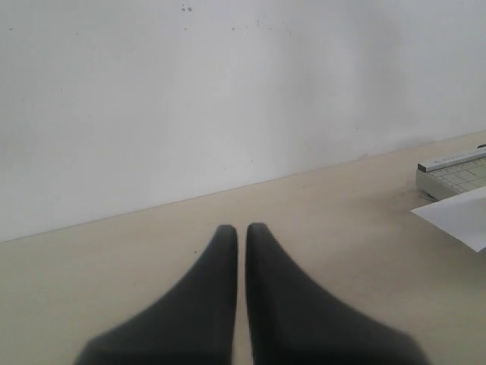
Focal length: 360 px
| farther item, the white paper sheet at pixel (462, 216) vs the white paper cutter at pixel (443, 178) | The white paper cutter. |
